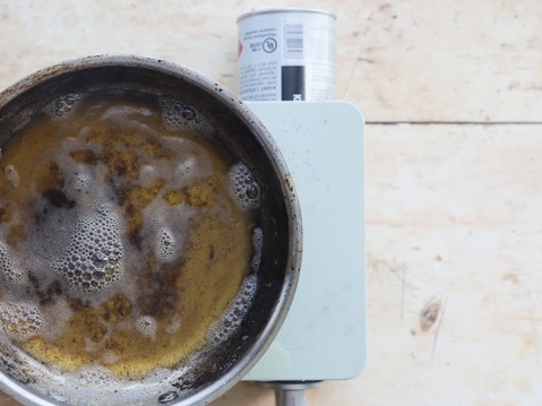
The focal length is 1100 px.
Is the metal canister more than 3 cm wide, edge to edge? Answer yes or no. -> yes
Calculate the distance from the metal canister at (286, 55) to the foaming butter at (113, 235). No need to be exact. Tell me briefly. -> Close to 18 cm.
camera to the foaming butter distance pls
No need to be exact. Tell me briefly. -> 73 cm or so.
